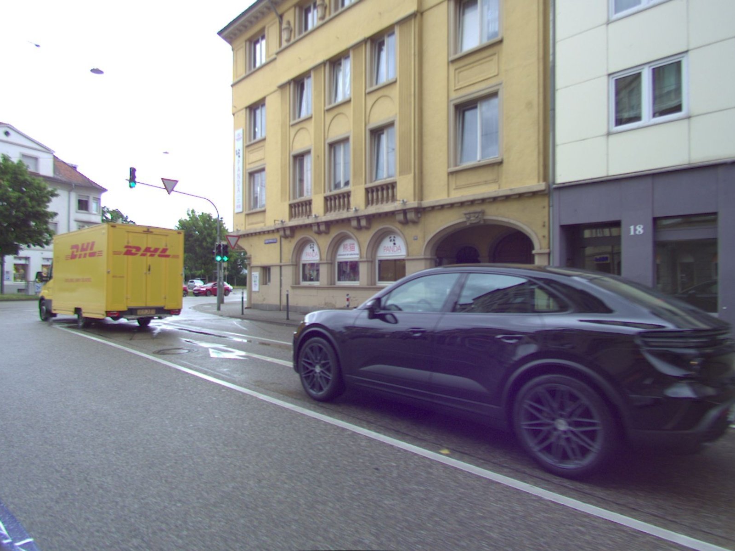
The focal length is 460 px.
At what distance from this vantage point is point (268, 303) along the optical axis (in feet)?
68.9

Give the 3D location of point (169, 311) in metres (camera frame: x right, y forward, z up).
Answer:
(-5.51, 12.56, -0.98)

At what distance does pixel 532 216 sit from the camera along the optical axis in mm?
12161

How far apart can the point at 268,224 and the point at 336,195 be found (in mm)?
4856

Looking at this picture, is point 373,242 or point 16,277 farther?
point 16,277

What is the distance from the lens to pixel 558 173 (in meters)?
11.7

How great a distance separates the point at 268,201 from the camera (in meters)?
20.9

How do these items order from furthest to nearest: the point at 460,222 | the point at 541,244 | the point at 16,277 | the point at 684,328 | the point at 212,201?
1. the point at 16,277
2. the point at 212,201
3. the point at 460,222
4. the point at 541,244
5. the point at 684,328

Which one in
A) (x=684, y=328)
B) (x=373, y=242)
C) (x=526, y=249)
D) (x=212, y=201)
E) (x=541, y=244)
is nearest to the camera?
(x=684, y=328)

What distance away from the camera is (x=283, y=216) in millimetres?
19678

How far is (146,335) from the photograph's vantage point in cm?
1142

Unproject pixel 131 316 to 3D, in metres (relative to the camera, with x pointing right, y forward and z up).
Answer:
(-6.15, 11.71, -1.03)

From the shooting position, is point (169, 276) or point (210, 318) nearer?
point (169, 276)

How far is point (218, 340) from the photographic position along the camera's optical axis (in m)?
10.4

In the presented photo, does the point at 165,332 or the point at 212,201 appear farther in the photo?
the point at 212,201

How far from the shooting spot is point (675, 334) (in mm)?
3126

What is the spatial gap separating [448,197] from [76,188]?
47.5 meters

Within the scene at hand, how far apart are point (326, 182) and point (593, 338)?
1536cm

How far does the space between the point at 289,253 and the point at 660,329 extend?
17.5 metres

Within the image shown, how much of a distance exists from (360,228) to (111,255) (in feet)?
27.2

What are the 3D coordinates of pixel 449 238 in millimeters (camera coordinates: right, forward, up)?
(2870, 16306, 1282)

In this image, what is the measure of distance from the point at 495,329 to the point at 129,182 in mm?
18638

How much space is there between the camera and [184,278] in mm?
12854
